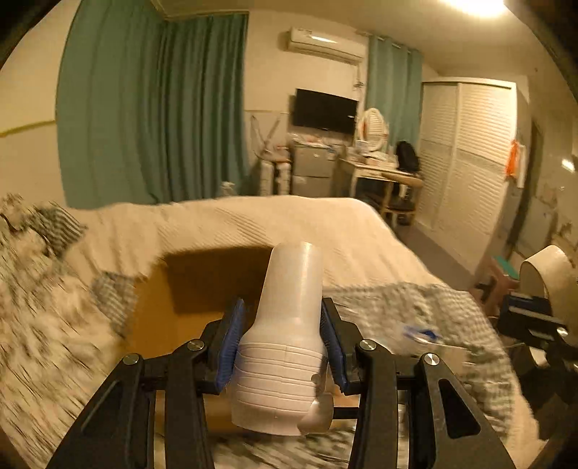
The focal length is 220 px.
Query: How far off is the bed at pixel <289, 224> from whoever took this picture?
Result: 0.67m
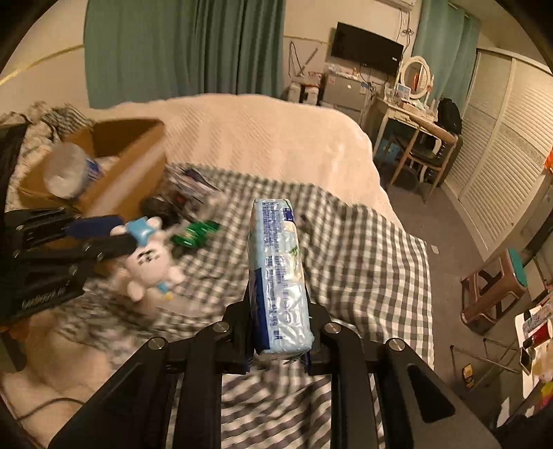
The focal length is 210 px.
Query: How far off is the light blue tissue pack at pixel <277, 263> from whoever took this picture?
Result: 0.08m
